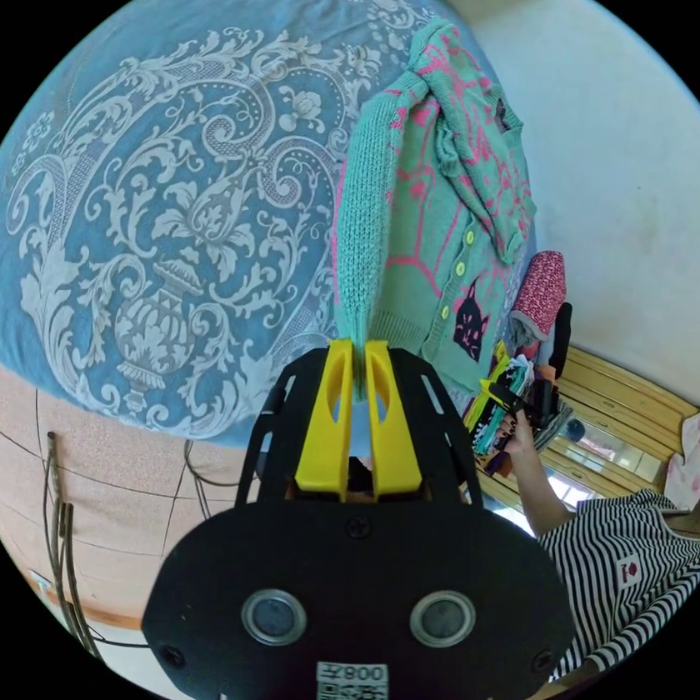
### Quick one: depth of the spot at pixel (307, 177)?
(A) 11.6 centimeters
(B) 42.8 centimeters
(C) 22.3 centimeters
C

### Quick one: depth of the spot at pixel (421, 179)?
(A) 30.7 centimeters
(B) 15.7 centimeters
A

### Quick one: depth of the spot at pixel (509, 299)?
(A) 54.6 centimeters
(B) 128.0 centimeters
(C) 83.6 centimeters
C

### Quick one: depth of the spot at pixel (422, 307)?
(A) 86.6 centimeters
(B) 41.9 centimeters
B

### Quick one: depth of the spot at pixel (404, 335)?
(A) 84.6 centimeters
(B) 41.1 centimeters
B

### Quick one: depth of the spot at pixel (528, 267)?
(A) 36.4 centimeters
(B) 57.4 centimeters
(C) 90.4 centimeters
C

